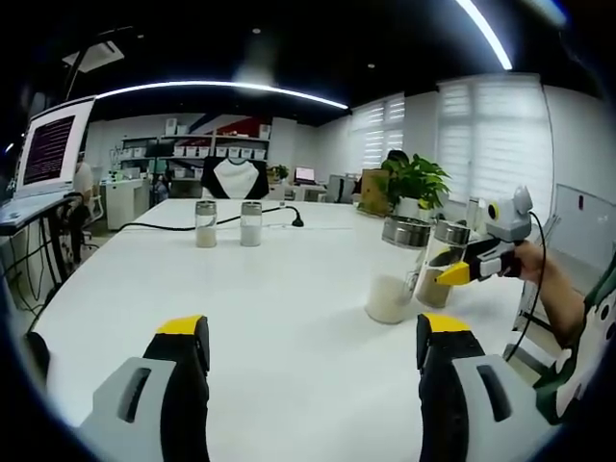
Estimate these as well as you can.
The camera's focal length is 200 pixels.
Of the spot at pixel (x=411, y=346) and the spot at pixel (x=344, y=295), the one nearer the lens is the spot at pixel (x=411, y=346).
Of the spot at pixel (x=340, y=196) and the spot at pixel (x=170, y=114), the one nearer the lens is the spot at pixel (x=340, y=196).
Of the spot at pixel (x=373, y=362) and the spot at pixel (x=418, y=111), the one nearer the lens is the spot at pixel (x=373, y=362).
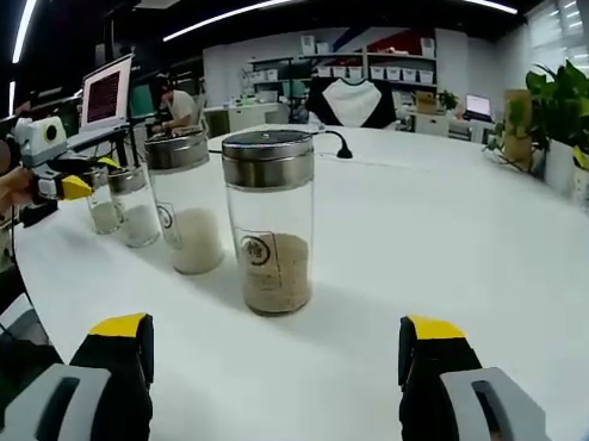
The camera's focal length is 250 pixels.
Of the spot at pixel (x=143, y=8) and the spot at pixel (x=374, y=323), the one nearer the lens is the spot at pixel (x=374, y=323).
Of the spot at pixel (x=413, y=367) and the spot at pixel (x=389, y=66), the one nearer the lens is the spot at pixel (x=413, y=367).
Of the spot at pixel (x=479, y=166) and the spot at pixel (x=413, y=50), the one nearer the lens is the spot at pixel (x=479, y=166).
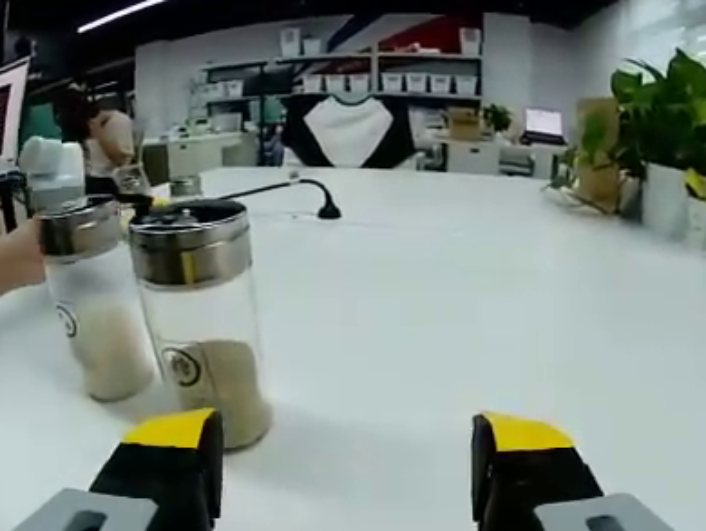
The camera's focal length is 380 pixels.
Of the spot at pixel (x=270, y=62) and the spot at pixel (x=174, y=477), the one nearer the lens is the spot at pixel (x=174, y=477).
Of the spot at pixel (x=71, y=363) and the spot at pixel (x=261, y=129), the one nearer the lens is the spot at pixel (x=71, y=363).
Of the spot at pixel (x=26, y=330) and the spot at pixel (x=536, y=62), the one nearer the lens is the spot at pixel (x=26, y=330).
